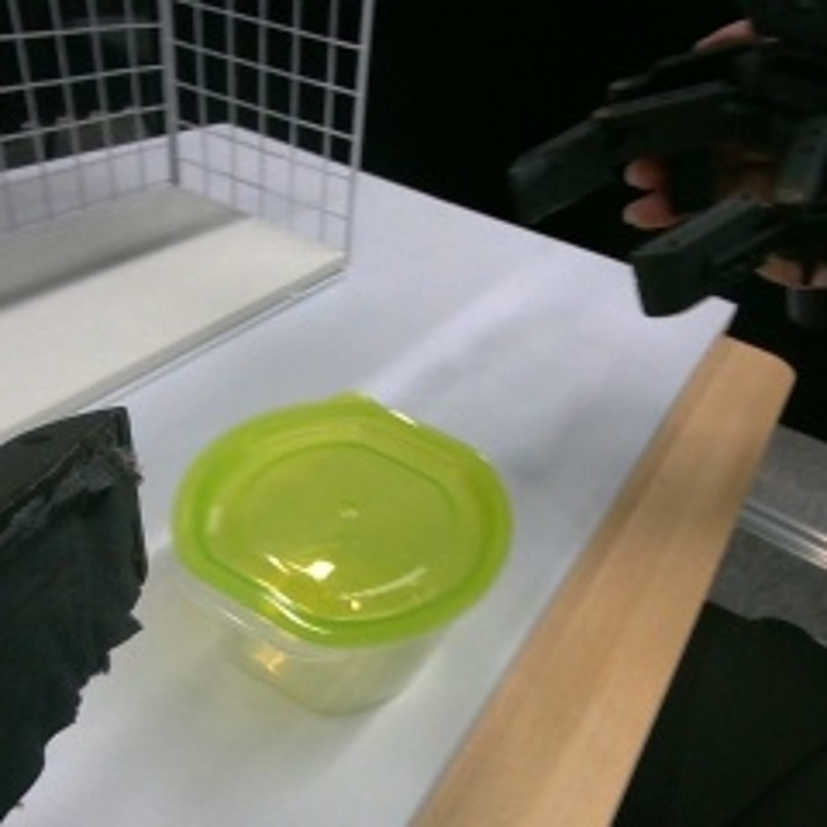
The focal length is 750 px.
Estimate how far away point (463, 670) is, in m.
0.268
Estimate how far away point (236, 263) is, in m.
0.458
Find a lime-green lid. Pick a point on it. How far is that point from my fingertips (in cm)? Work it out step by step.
Where the fingertips would meet: pixel (498, 463), depth ≈ 11.4 cm
Lime-green lid: pixel (339, 525), depth ≈ 23.7 cm
Forward = object depth - fingertip depth = 23.7 - 11.4 = 12.3 cm
Right of the fingertips ≈ -4.0 cm
Down from the fingertips ≈ 2.8 cm
Straight-line distance = sqrt(forward^2 + right^2 + down^2) = sqrt(12.3^2 + (-4.0)^2 + 2.8^2) = 13.2 cm
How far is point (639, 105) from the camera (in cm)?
27.7
